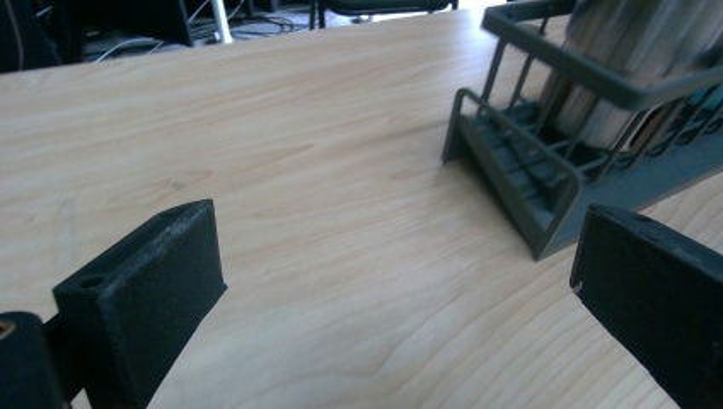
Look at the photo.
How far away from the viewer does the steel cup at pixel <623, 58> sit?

168 mm.

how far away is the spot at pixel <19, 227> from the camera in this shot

208 mm.

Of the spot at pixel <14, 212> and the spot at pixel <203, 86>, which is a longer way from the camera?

The spot at pixel <203, 86>.

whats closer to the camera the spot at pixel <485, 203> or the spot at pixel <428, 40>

The spot at pixel <485, 203>.

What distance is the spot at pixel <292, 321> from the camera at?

178 mm.

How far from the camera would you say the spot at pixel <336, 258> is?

204 mm.

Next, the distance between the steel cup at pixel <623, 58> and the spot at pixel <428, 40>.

270 mm.

